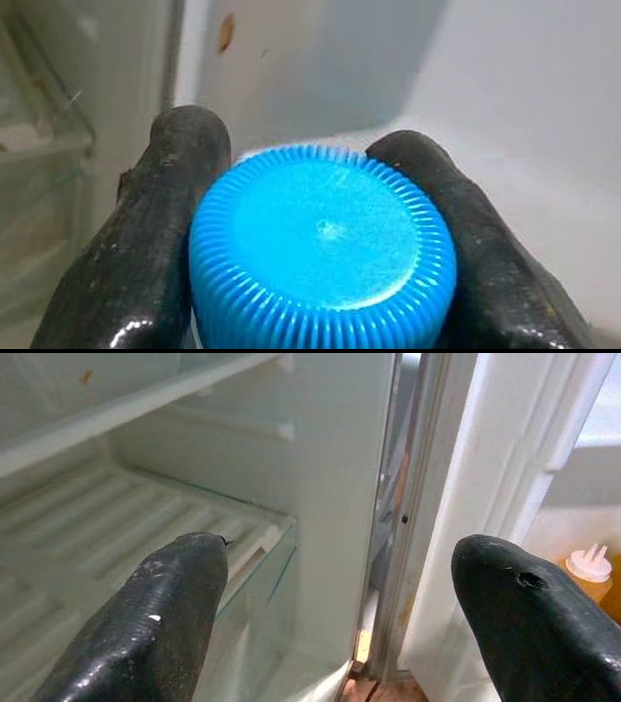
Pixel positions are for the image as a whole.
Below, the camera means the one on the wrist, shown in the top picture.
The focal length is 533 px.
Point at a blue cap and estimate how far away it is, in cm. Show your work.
Position in the image: (324, 269)
Opposite edges: (192, 282), (456, 282)
Size in pixels = 456 - 192 = 264 px
Real size: about 3.2 cm
Distance = focal length * real size / size in pixels = 533 * 3.2 / 264 = 6.5 cm
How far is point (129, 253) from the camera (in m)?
0.062
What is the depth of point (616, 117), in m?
0.208
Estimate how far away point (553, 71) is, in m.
0.212
